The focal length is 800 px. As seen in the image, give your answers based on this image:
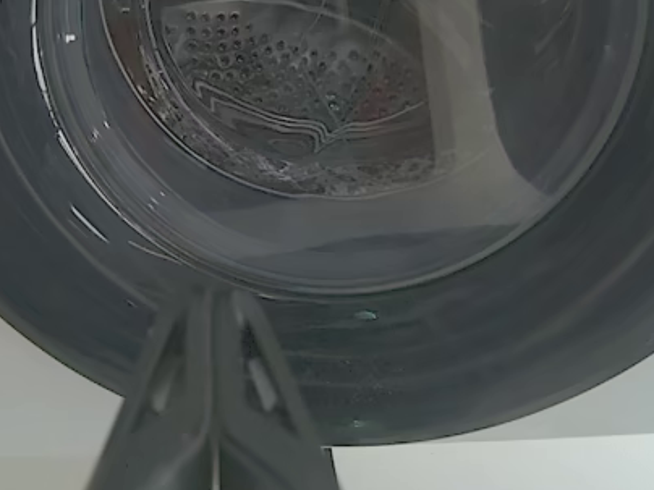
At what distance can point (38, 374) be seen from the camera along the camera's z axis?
0.510 metres

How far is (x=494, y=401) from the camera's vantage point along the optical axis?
450 millimetres

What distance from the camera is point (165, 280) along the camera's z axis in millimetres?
432

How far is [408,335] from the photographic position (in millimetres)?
449

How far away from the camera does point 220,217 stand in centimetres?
45.7

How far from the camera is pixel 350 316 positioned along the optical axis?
1.477 ft

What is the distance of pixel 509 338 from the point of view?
447 mm

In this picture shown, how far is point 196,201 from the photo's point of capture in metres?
0.450

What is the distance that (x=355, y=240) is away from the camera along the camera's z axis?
46.9cm
